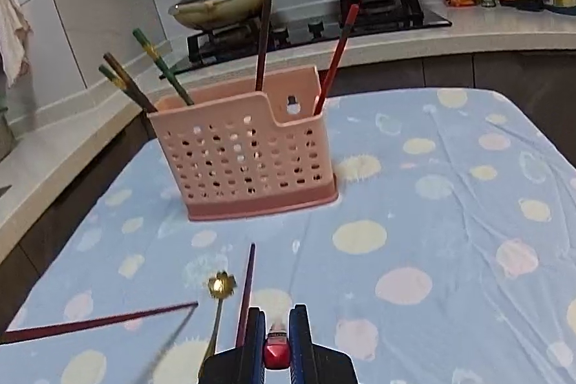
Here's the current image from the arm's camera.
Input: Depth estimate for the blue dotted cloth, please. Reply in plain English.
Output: 306 millimeters from the camera.
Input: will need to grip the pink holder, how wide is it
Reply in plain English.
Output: I'd say 180 millimeters.
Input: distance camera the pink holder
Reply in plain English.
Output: Estimated at 419 millimeters.
